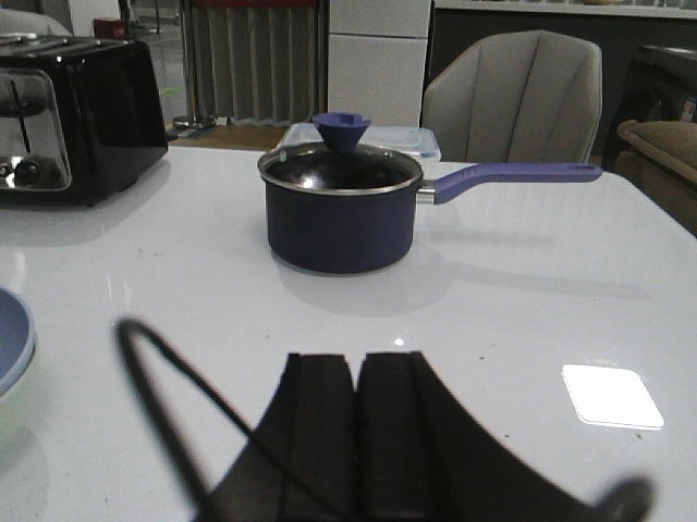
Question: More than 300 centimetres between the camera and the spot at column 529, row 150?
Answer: No

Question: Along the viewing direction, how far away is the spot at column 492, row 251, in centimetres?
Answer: That's 60.2 centimetres.

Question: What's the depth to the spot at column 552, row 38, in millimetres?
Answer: It's 1489 millimetres away.

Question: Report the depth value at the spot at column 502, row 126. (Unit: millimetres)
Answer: About 1579 millimetres.

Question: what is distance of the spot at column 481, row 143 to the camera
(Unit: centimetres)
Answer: Around 160.7 centimetres.

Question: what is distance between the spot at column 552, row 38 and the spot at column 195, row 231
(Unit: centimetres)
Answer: ~127.1 centimetres

